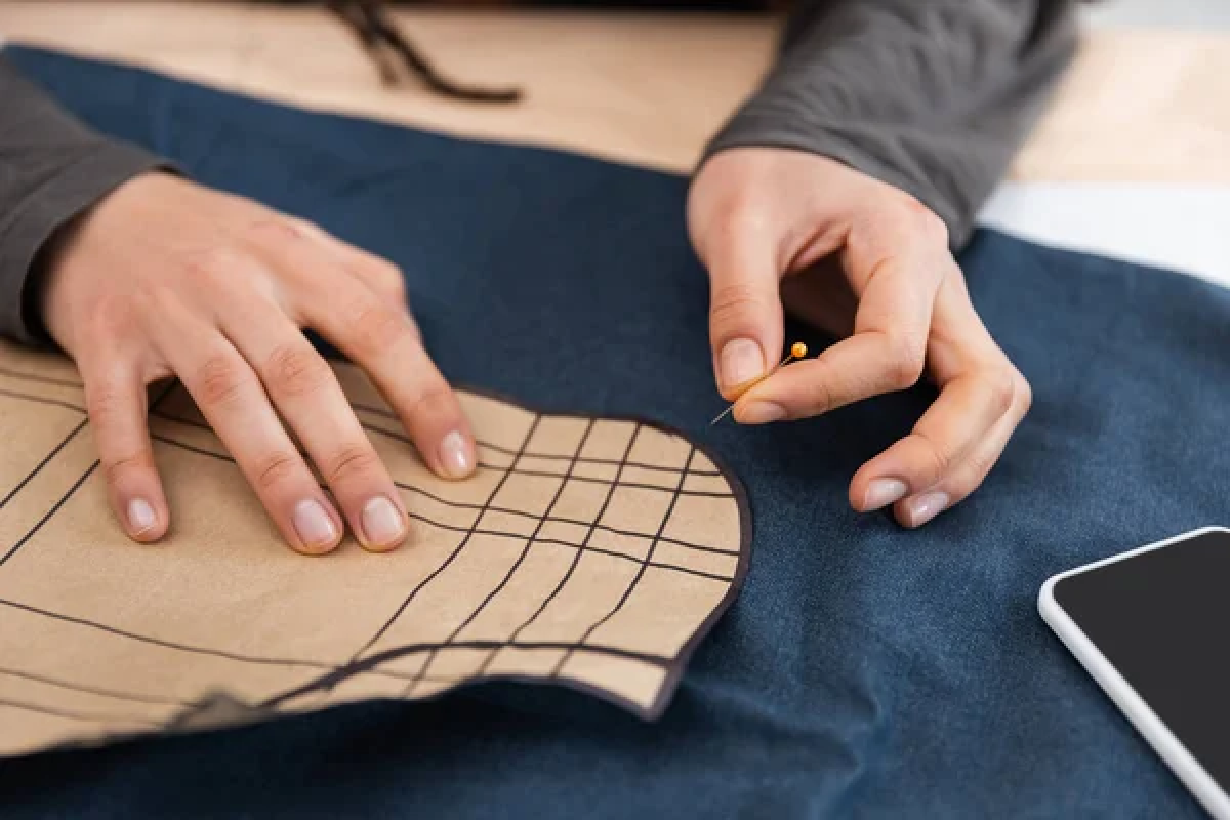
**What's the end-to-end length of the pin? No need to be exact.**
0.04 meters.

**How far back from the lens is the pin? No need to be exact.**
0.52 meters.

